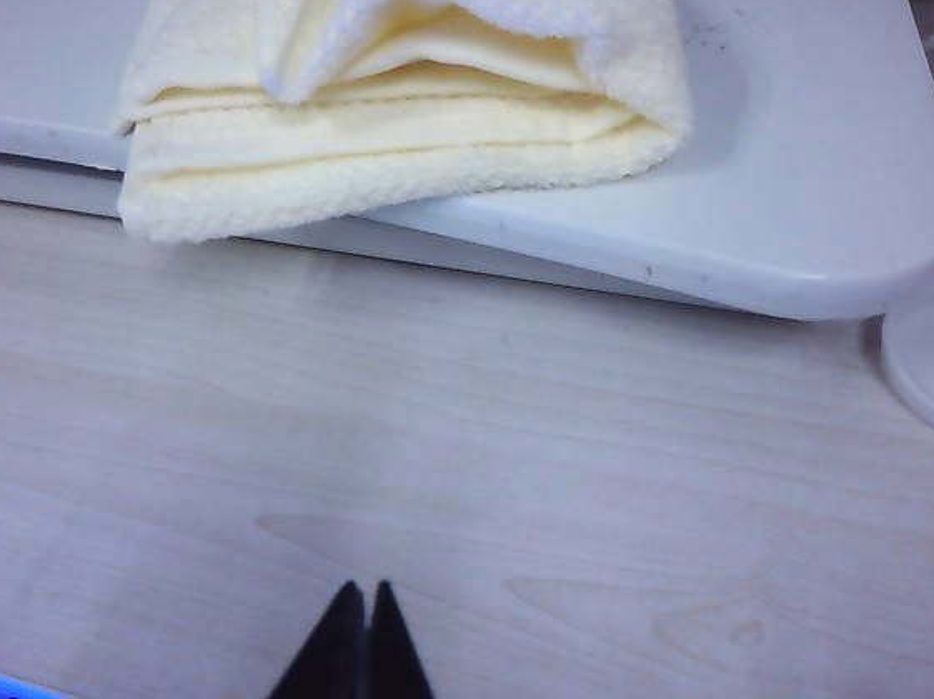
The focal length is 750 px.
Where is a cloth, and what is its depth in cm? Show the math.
Position in the image: (345, 57)
Edge pixels: (124, 85), (672, 5)
Apparent span = √((672 − 124)² + (85 − 5)²) = 554 px
Physical span ≈ 18.1 cm
Depth = focal length × physical span / apparent span = 750 × 18.1 / 554 = 24.5 cm
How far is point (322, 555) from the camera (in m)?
0.233
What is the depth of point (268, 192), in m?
0.232
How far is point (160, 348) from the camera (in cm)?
28.9
